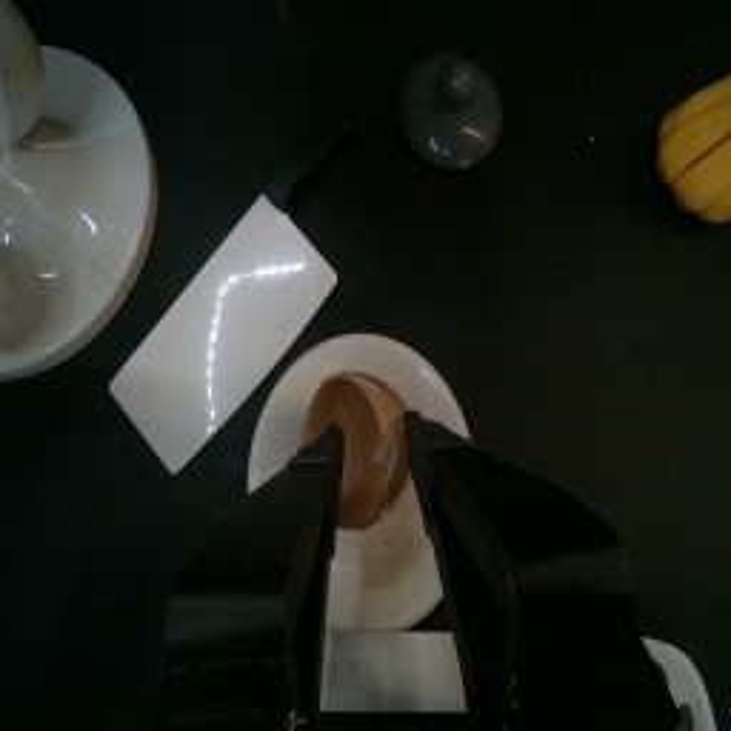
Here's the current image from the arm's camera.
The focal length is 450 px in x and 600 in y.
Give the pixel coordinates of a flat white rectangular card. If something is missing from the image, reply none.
<221, 332>
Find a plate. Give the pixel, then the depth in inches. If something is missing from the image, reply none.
<278, 438>, 8.7 inches
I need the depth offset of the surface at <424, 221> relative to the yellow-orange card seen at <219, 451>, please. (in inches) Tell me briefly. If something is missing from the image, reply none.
none
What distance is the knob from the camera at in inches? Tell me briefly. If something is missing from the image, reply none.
The camera is 10.1 inches from the knob.
